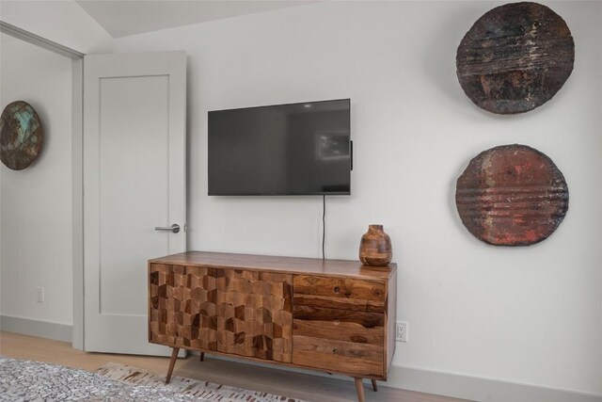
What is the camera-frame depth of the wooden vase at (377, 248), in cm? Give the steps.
Opposite edges: (375, 224), (375, 266)
True size across the view: about 23.2 cm
Apparent size = 266 - 224 = 42 px
Focal length: about 370 px
Depth = focal length * true size / apparent size = 370 * 23.2 / 42 = 204.4 cm
